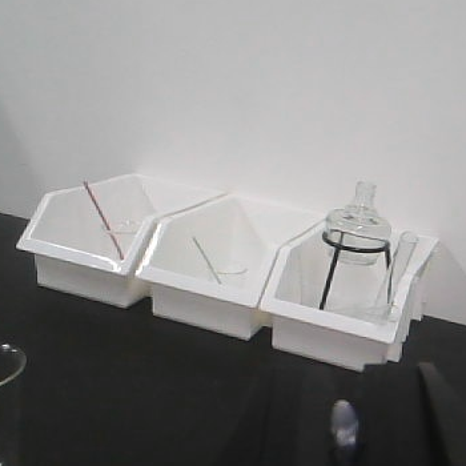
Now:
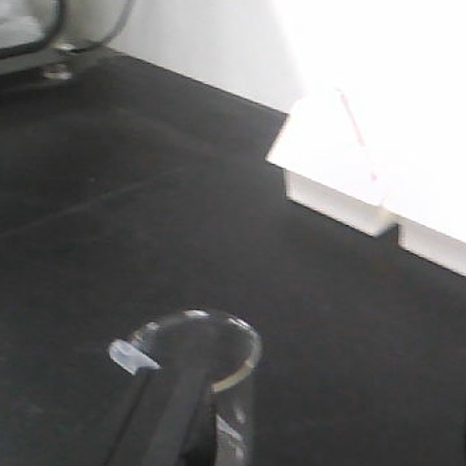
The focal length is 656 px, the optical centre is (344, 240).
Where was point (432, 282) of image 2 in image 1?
[182, 337]
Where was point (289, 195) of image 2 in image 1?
[40, 281]
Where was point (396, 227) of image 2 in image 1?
[148, 297]
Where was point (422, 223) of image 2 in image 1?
[169, 284]
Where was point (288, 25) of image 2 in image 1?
[31, 139]
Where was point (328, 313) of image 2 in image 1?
[85, 369]
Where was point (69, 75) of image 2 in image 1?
out of view
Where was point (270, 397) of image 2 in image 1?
[32, 436]
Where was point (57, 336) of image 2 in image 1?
out of view
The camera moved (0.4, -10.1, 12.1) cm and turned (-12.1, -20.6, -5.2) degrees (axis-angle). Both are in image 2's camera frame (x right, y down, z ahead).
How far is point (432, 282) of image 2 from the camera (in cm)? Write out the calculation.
Match in image 1: (182, 337)
Lens distortion: small
Without the rotation = (182, 337) rotated by (12.1, 20.6, 5.2) degrees = (421, 192)
Disparity in y = 192 - 282 = -90 px
Pixels from centre = 192 - 240 = -48 px
Depth = (focal length · move down - pixels from centre · move ahead) / disparity = (656 · (-10.1) - (-48) · 12.1) / (-90) = (-6625.6 - (-580.8)) / (-90) = -6044.8 / (-90) = 67.2 cm
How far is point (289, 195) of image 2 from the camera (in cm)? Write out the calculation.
Match in image 1: (40, 281)
Lens distortion: small
Without the rotation = (40, 281) rotated by (12.1, 20.6, 5.2) degrees = (297, 128)
Disparity in y = 128 - 195 = -67 px
Pixels from centre = 128 - 240 = -112 px
Depth = (focal length · move down - pixels from centre · move ahead) / disparity = (656 · (-10.1) - (-112) · 12.1) / (-67) = (-6625.6 - (-1355.2)) / (-67) = -5270.4 / (-67) = 78.7 cm
